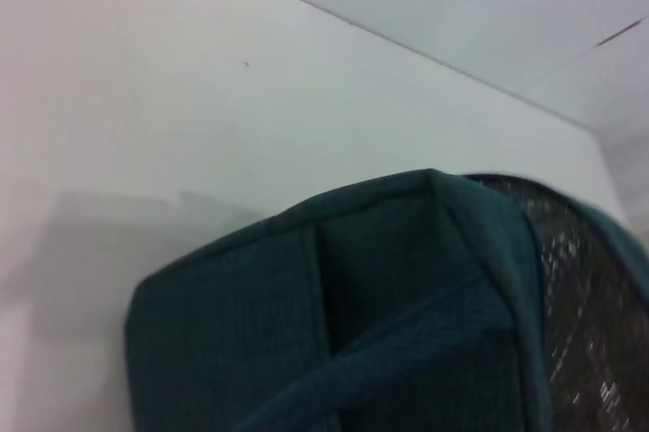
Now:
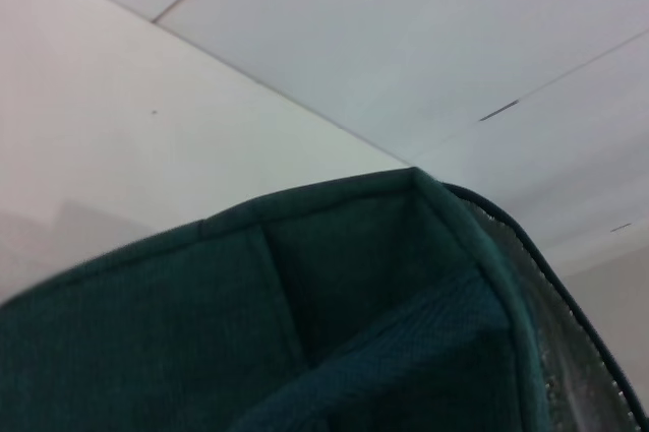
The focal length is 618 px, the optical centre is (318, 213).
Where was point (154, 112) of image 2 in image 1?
[246, 64]
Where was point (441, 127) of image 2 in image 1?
[548, 57]
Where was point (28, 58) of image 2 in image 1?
[129, 21]
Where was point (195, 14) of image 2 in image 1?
out of view
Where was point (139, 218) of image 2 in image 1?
[235, 167]
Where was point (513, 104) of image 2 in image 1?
[628, 28]
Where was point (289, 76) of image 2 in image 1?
[380, 16]
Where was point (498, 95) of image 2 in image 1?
[611, 19]
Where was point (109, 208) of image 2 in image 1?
[207, 160]
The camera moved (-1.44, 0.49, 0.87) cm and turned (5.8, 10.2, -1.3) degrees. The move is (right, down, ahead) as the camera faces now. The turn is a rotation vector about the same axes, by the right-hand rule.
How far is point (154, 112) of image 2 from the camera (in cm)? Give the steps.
Same point in image 1: (246, 64)
Lens distortion: small
With the camera's turn undone = (246, 64) rotated by (-5.8, -10.2, 1.3) degrees = (136, 122)
Disparity in x = 136 - 154 = -18 px
Pixels from centre = 136 - 318 = -182 px
Depth = (focal length × move right - pixels from centre × move ahead) / disparity = (618 × (-1.44) - (-182) × 0.87) / (-18) = (-889.92 - (-158.34)) / (-18) = -731.58 / (-18) = 40.6 cm
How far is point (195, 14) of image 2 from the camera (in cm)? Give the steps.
Same point in image 1: out of view, so can't triangulate
Depth by eye ≈ 44.3 cm
